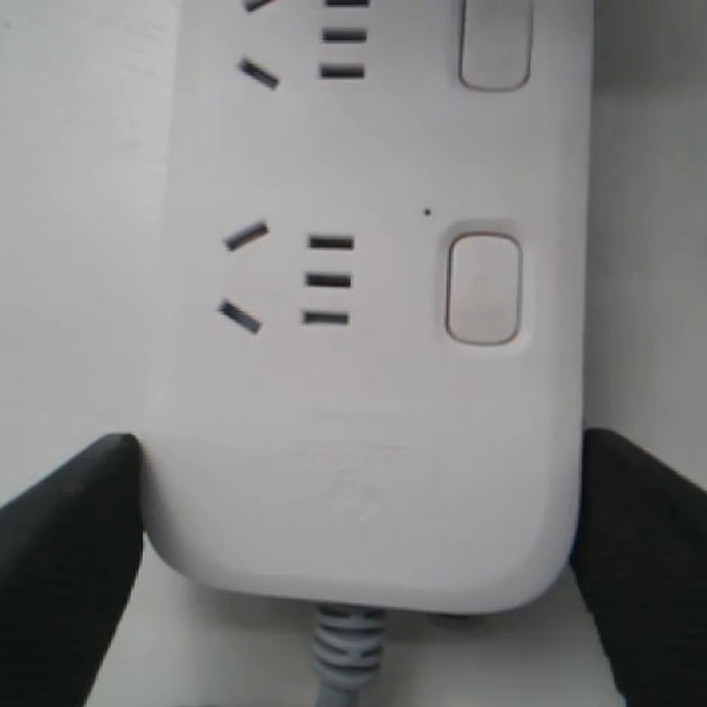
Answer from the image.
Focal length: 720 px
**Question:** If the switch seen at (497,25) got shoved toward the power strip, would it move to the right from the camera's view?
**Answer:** No

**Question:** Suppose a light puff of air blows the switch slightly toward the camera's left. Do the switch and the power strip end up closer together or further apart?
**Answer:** Closer together

